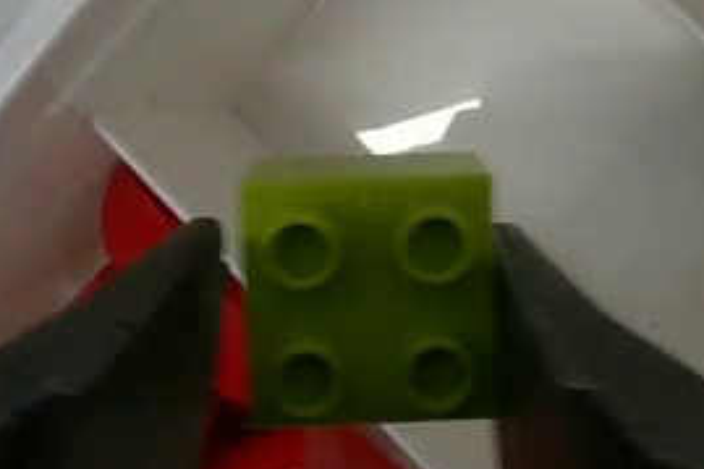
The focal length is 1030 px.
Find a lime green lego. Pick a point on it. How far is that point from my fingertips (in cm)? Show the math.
Where the fingertips would meet: pixel (349, 248), depth: about 14.9 cm
Lime green lego: pixel (370, 252), depth: about 12.8 cm
Ahead = object depth - fingertip depth = 12.8 - 14.9 = -2.1 cm
Right of the fingertips: about 0.3 cm
Down from the fingertips: about -0.2 cm
Total distance = sqrt(ahead^2 + right^2 + down^2) = sqrt((-2.1)^2 + 0.3^2 + (-0.2)^2) = 2.1 cm
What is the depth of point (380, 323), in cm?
12.9
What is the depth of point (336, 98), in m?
0.243
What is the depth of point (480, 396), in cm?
13.1
